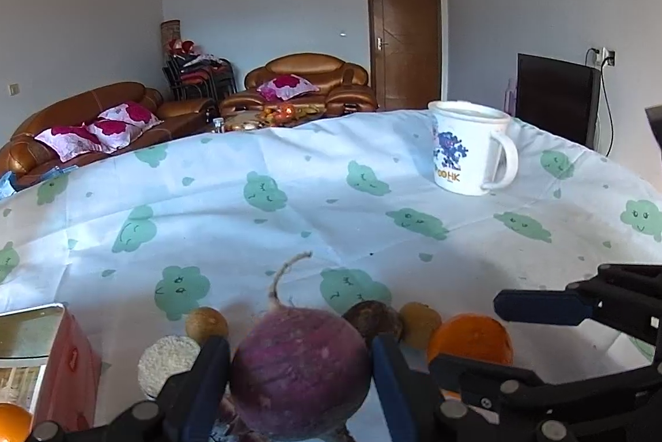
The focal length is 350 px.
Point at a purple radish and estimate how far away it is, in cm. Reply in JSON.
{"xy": [302, 367], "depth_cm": 10.2}
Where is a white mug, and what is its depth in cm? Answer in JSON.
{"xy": [471, 140], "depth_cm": 33.4}
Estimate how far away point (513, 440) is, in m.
0.065
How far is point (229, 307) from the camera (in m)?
0.239
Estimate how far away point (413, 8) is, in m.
3.308
